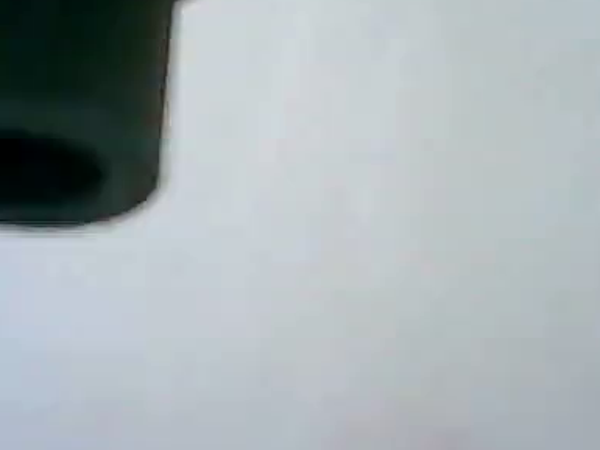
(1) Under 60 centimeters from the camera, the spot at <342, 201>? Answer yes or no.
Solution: Yes
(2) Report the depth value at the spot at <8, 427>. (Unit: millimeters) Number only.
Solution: 281
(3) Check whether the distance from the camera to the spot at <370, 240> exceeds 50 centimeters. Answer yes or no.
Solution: No
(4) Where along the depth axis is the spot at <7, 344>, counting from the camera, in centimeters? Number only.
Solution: 27.5
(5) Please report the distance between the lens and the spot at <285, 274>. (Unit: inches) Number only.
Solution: 10.4
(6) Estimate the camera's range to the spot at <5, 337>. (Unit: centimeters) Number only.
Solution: 27.5
